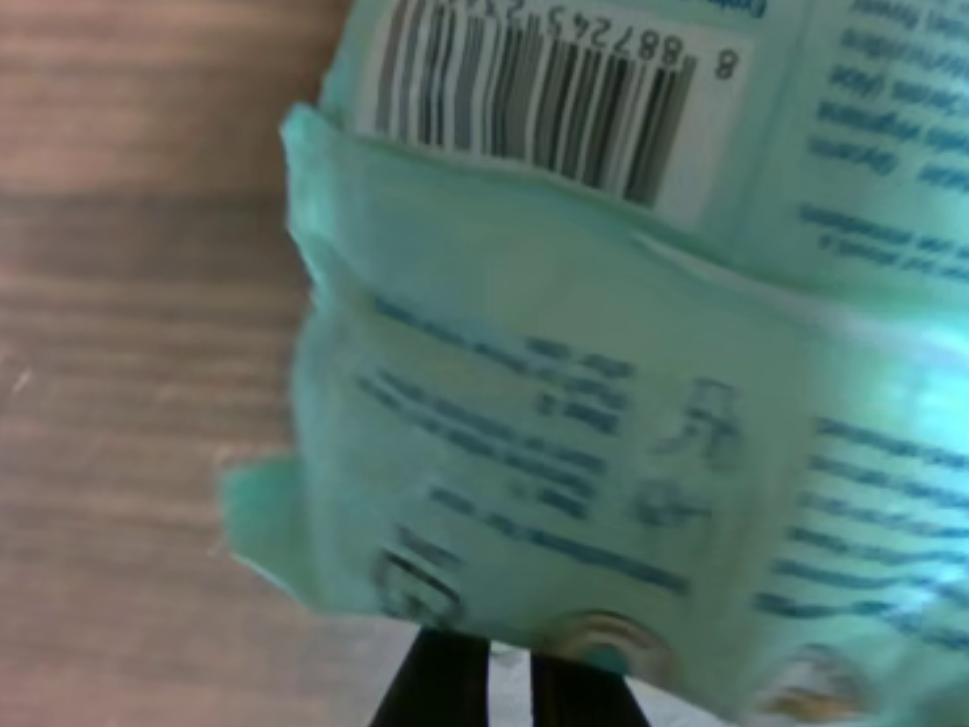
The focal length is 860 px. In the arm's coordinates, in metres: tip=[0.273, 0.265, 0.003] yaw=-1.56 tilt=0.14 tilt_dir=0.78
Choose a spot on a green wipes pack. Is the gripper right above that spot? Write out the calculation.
Green wipes pack: pixel (839, 371)
Spot straight below the gripper: (543, 573)
Error right in the picture ≈ 0.028 m
Error up in the picture ≈ 0.034 m
Picture right, in the arm's axes = (cos(yaw), sin(yaw)) = (cos(-1.56), sin(-1.56)) = (0.011, -1.000)
Picture up, in the arm's axes = (-sin(yaw), cos(yaw)) = (1.000, 0.011)
Move = error right × picture right + error up × picture up = 0.028 × (0.011, -1.000) + 0.034 × (1.000, 0.011) = (0.034, -0.028) m
Target = tip + move = (0.273, 0.265) + (0.034, -0.028) = (0.307, 0.237) m
Length of the move = √(0.034² + (-0.028)²) = 0.044 m
Lined up (within 0.02 m)? 0.044 ≥ 0.02, so no
